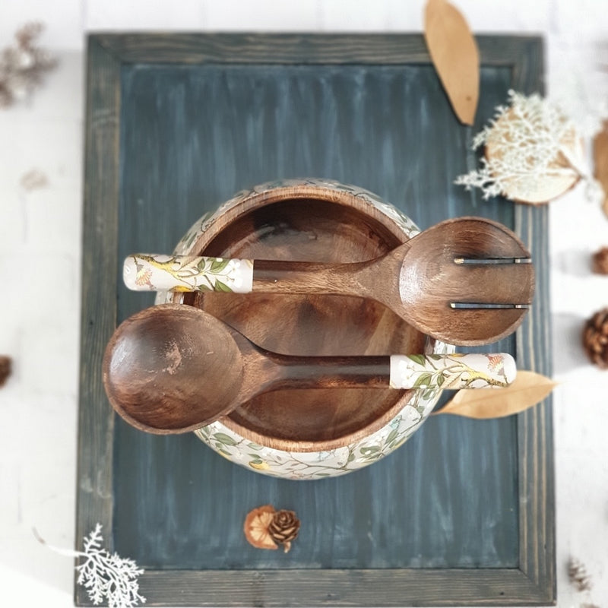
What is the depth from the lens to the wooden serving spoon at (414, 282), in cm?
57.2
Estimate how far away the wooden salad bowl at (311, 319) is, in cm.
63.3
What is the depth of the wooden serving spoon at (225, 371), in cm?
55.0
